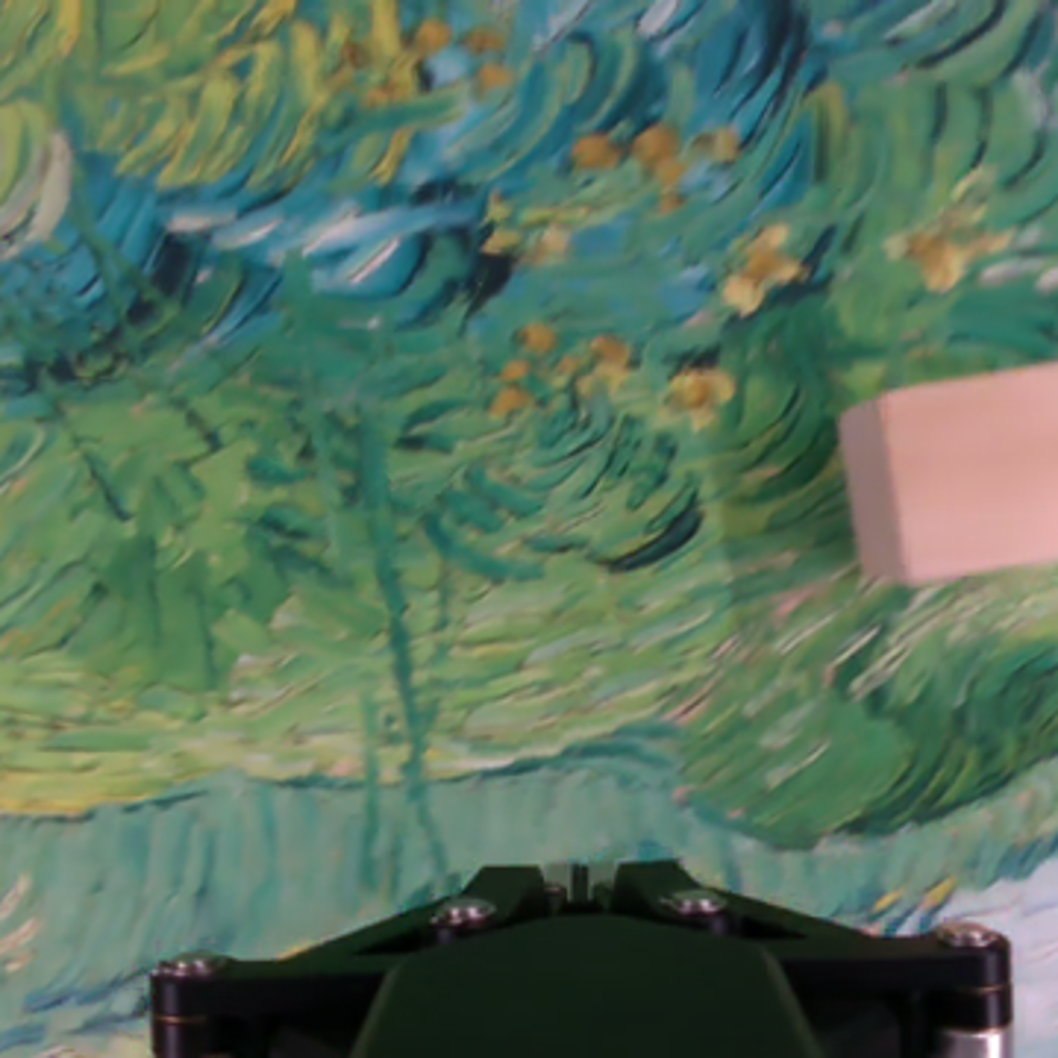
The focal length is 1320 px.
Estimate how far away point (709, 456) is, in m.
0.460
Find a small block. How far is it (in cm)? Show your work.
Location: (968, 451)
Opposite edges: (955, 379), (987, 570)
Apparent size = sqrt((987 - 955)**2 + (570 - 379)**2) = 194 px
Actual size ~ 5.9 cm
Distance from the camera = focal length * actual size / apparent size = 1320 * 5.9 / 194 = 40.1 cm
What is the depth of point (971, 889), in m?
0.463
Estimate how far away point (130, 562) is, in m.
0.452
